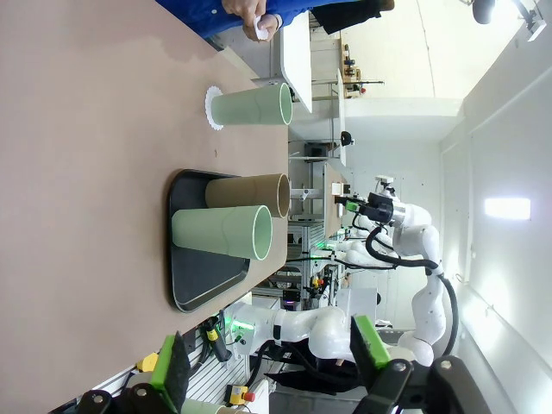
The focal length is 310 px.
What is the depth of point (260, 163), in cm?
87.2
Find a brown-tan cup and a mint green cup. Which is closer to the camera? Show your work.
Brown-tan cup: pixel (260, 190), depth ≈ 56.4 cm
Mint green cup: pixel (238, 232), depth ≈ 43.6 cm
Comparison: 43.6 < 56.4
Answer: mint green cup
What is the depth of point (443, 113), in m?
3.613
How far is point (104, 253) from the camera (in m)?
0.369
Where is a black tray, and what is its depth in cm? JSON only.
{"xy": [202, 275], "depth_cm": 61.6}
